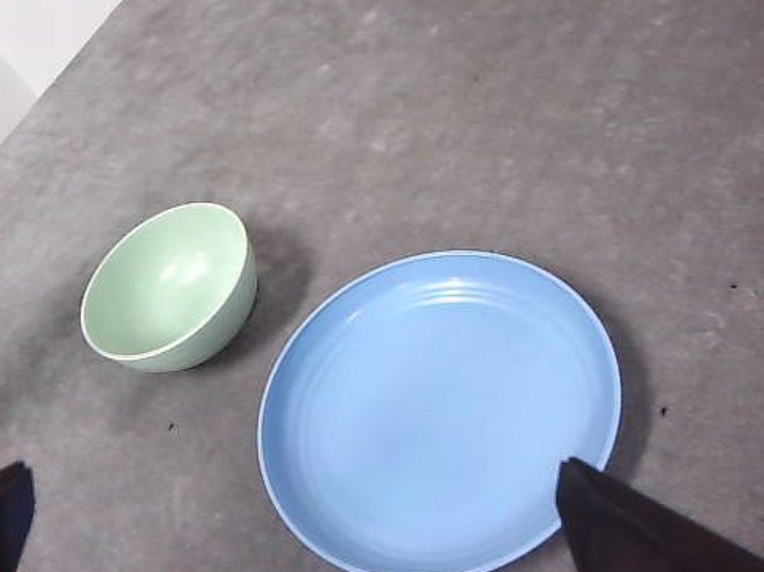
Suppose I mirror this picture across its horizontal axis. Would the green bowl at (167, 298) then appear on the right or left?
left

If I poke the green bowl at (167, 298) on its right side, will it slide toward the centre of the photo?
no

